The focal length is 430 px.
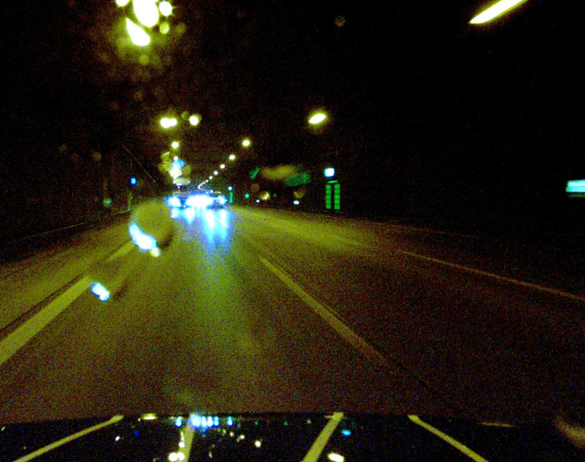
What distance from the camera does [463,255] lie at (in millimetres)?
11720

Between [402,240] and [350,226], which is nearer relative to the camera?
[402,240]

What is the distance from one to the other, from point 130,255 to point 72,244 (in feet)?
13.8

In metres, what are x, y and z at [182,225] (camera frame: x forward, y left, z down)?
(22.02, 5.81, -0.22)

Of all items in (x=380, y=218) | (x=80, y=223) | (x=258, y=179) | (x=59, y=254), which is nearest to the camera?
(x=59, y=254)

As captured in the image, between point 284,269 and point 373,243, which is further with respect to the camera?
point 373,243

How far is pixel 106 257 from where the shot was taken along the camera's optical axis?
1109 cm

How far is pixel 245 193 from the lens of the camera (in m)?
73.7

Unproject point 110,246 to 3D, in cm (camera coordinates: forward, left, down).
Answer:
(1339, 606, 57)

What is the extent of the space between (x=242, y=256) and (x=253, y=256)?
1.04 ft

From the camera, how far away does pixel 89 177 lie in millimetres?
21861

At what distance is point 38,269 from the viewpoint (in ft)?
30.0

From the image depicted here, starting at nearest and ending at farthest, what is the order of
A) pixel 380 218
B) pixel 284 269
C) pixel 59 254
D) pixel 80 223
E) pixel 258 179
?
pixel 284 269 → pixel 59 254 → pixel 80 223 → pixel 380 218 → pixel 258 179

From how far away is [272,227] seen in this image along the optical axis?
2040 cm

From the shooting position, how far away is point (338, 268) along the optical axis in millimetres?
9734

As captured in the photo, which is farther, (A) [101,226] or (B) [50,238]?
(A) [101,226]

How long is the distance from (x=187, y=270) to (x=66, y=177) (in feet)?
38.9

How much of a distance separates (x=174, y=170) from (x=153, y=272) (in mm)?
62052

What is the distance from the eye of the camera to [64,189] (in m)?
17.3

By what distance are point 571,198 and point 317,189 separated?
23.0 metres

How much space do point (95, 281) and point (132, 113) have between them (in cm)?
1083

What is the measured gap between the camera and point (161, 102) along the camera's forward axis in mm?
14898

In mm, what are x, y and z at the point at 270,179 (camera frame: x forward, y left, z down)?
(53554, 2958, -6314)
